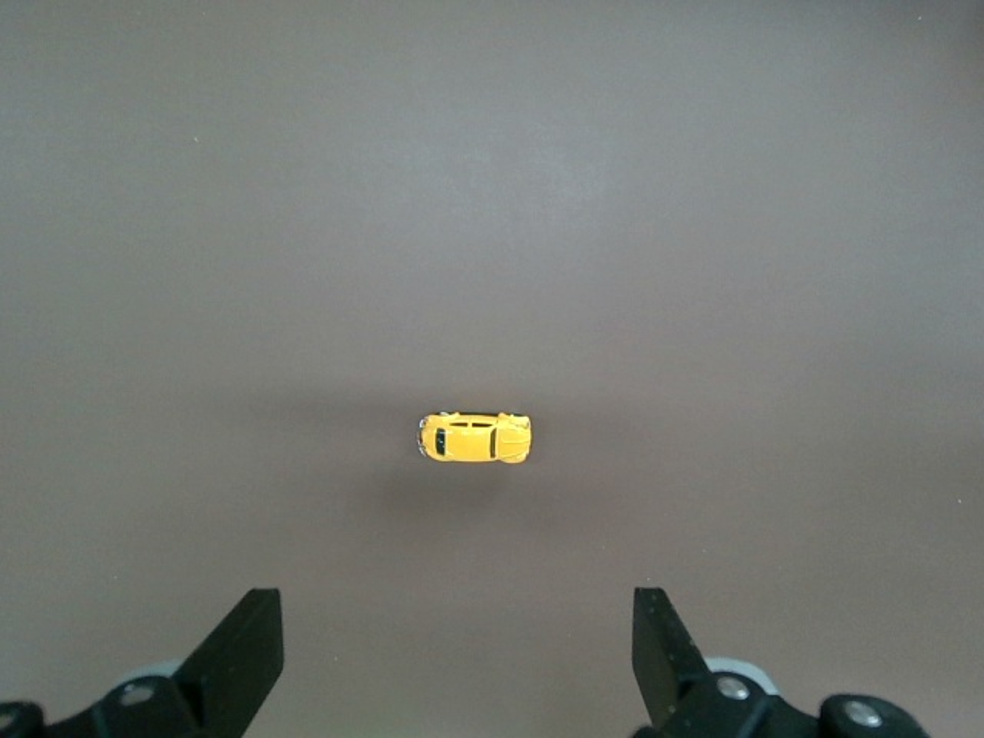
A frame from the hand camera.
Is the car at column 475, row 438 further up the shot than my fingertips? Yes.
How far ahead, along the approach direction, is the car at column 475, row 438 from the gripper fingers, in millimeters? Something like 396 millimeters.
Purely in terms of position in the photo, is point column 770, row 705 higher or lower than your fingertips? Point column 770, row 705 is lower in the photo.
